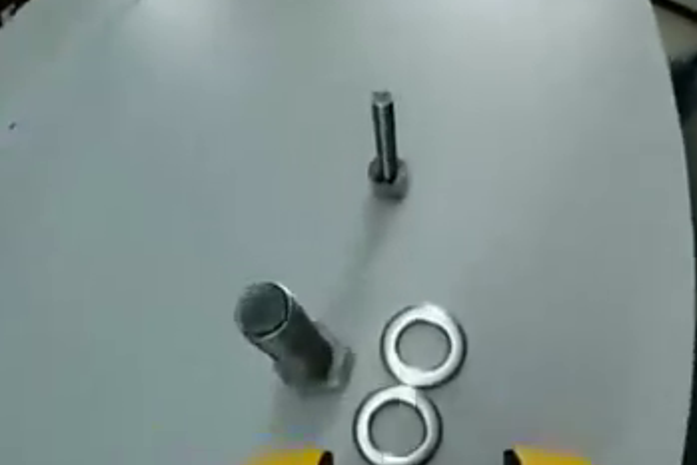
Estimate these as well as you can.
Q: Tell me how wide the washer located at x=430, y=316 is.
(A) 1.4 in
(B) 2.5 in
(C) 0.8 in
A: A
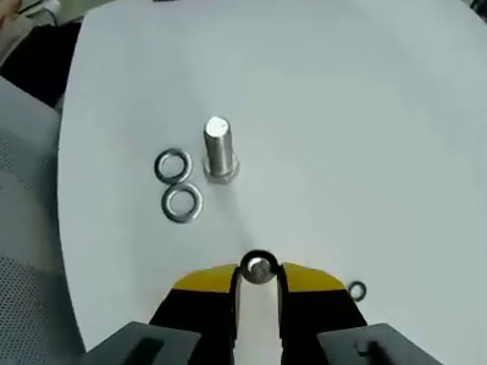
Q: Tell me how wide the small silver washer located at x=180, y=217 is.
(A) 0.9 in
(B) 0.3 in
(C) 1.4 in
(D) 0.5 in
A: C
